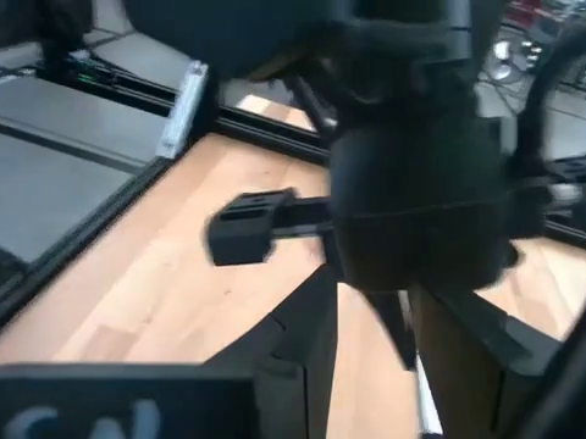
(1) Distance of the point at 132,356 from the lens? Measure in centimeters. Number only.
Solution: 33.6
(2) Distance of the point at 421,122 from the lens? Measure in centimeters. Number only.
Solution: 10.5
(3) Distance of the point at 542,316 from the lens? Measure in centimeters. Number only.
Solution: 47.7
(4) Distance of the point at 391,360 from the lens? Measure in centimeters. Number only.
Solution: 37.8
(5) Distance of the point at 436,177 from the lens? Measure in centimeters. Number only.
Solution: 10.0
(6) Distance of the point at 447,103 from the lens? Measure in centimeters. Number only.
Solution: 10.5
